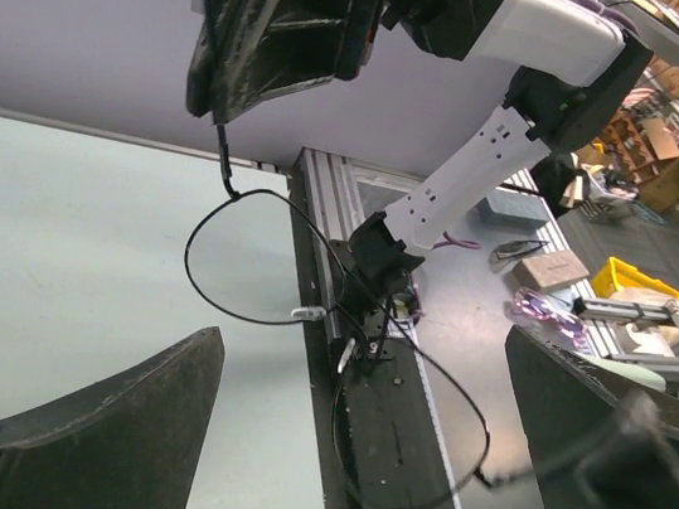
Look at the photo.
- Estimate depth: the spot at pixel [464, 74]. Give it in mm.
- 798 millimetres
- Camera distance of the spot at pixel [83, 415]? Give it in mm.
- 82 millimetres
- Between the spot at pixel [675, 447] and the spot at pixel [352, 92], which is nearer the lens?
- the spot at pixel [675, 447]
- Could you work out the distance between the spot at pixel [211, 320] and the spot at pixel [83, 415]? Give it in mm.
- 535 millimetres
- Please compare the spot at pixel [514, 82] and the spot at pixel [211, 320] and say which is nearer to the camera.
- the spot at pixel [514, 82]
- What depth does the camera see the spot at pixel [630, 344] at? Give it in mm.
- 902 millimetres
